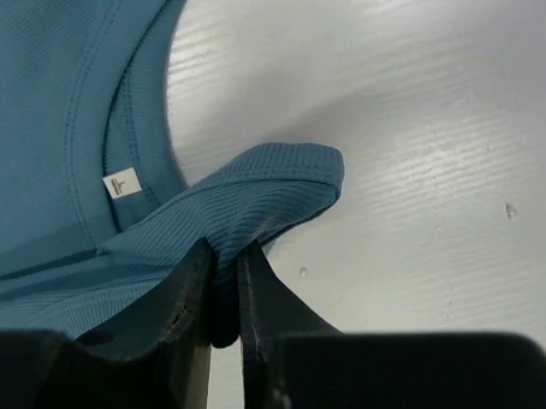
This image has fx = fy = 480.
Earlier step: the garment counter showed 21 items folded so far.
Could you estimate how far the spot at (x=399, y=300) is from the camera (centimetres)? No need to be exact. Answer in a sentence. Measured from the camera, the spot at (x=399, y=300) is 22 cm away.
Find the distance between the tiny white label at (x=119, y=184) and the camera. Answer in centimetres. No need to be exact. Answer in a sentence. Judging by eye, the tiny white label at (x=119, y=184) is 21 cm from the camera.
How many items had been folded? The counter showed 21 items folded.
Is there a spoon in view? No, there isn't.
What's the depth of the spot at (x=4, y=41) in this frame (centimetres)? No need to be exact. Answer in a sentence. In camera coordinates, the spot at (x=4, y=41) has a depth of 20 cm.
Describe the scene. A dark two-fingered gripper is pinching the ribbed edge of a blue garment. More of the stitched blue fabric lies at the left, with a small pale tag on it. The surface beneath is light grey and slightly shiny, with a few small marks.
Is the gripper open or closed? The gripper looks closed, with its dark fingers pinching a fold of blue fabric.
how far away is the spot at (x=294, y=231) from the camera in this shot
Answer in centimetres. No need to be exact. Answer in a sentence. The range from the camera to the spot at (x=294, y=231) is 21 cm.
